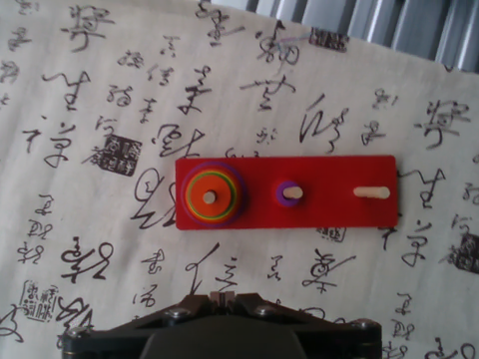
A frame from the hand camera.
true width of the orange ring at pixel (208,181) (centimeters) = 2.9
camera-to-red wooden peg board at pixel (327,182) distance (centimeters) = 36.3
